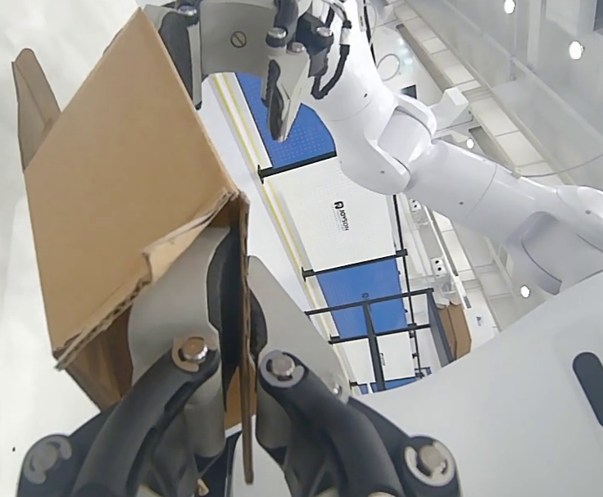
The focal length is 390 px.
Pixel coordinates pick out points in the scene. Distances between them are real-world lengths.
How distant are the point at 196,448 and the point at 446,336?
2055 mm

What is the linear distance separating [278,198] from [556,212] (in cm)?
325.7

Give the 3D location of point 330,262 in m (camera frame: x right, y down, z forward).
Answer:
(0.288, 0.143, 4.072)

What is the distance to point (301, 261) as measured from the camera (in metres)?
4.062

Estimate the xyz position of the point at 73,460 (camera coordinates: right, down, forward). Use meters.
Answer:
(-0.041, 0.039, 0.064)

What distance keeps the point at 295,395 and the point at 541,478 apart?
38.4 centimetres

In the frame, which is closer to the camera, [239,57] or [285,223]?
[239,57]

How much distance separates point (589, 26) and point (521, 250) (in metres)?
5.158

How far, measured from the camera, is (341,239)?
3920 millimetres

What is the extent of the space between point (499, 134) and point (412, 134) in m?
5.762

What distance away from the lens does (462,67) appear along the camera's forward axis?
609.6cm

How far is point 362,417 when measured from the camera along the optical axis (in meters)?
0.078

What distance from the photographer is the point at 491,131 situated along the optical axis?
556.7 centimetres

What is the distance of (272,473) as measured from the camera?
478 millimetres

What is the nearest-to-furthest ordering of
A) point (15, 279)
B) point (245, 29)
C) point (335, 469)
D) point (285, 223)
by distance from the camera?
point (335, 469), point (245, 29), point (15, 279), point (285, 223)

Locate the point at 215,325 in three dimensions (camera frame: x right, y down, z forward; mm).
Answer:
(-22, 20, 97)

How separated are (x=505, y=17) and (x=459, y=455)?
6.416 metres

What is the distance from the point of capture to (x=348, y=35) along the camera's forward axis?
280 mm

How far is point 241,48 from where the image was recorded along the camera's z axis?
0.213 metres

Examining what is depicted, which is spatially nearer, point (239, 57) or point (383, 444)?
point (383, 444)

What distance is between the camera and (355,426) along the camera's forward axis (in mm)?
74

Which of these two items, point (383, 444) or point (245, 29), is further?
point (245, 29)

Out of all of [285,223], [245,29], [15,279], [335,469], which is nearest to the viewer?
[335,469]
